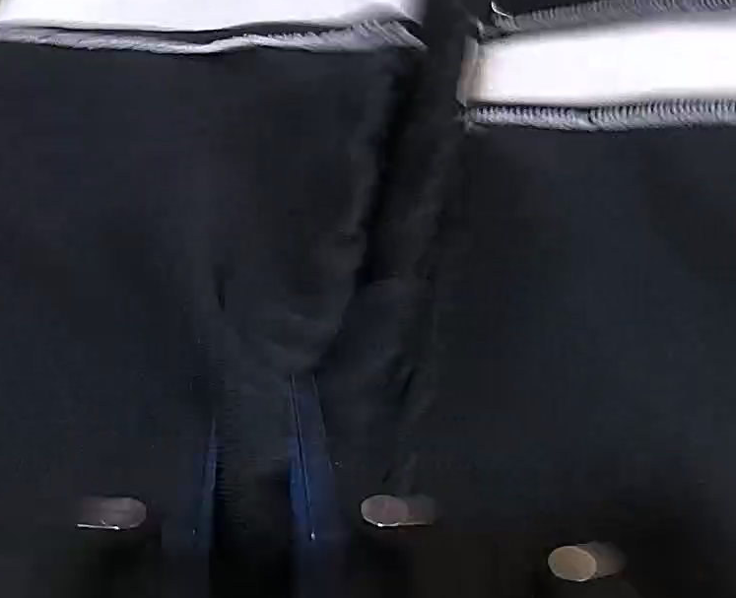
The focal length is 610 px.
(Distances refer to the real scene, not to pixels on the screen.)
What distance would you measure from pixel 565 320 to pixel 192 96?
13.0 cm

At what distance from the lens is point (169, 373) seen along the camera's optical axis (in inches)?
5.86

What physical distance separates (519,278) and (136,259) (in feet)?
0.343

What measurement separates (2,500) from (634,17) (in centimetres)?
24.3

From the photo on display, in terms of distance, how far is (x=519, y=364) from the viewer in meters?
0.138

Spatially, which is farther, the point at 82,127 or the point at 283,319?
the point at 82,127

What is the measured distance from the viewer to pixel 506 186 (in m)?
0.157

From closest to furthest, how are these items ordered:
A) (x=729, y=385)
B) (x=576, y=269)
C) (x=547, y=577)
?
(x=547, y=577) → (x=729, y=385) → (x=576, y=269)

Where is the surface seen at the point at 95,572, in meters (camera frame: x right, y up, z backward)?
(-0.034, -0.037, -0.068)

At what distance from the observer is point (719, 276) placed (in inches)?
5.30

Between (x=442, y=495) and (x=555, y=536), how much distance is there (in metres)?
0.027

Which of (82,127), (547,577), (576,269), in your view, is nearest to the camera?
(547,577)

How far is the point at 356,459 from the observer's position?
0.442 ft

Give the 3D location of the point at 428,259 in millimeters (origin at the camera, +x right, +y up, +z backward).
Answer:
(15, 10, -152)

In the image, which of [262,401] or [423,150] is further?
[423,150]

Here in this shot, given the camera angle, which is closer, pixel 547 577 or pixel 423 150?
pixel 547 577

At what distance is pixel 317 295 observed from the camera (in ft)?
0.490

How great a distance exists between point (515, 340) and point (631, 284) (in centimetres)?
3.2

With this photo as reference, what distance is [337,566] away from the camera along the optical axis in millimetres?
78

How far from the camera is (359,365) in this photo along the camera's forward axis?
0.468 feet

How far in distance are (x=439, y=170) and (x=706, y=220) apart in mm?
74

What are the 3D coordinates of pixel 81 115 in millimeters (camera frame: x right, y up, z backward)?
(-100, 64, -190)

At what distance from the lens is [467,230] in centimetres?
15.4
